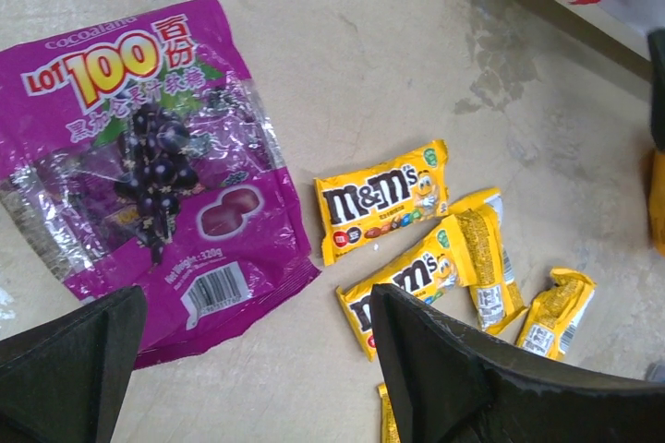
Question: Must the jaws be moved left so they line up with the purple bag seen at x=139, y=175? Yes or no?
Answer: yes

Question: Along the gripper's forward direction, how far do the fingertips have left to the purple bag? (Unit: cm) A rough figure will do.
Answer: Along the gripper's pointing direction, the purple bag lies ahead of the fingertips by 6 centimetres.

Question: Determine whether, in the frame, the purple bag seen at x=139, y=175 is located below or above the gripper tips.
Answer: In the frame, the purple bag seen at x=139, y=175 is above the gripper tips.

